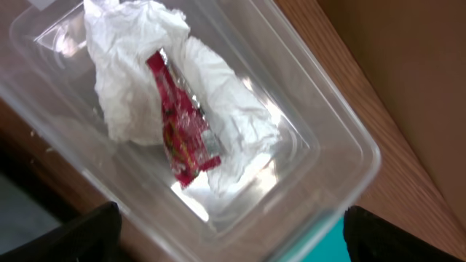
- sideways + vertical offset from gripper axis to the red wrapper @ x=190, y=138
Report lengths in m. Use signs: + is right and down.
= [-0.044, 0.042]
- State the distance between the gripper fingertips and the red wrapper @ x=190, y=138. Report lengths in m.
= 0.157
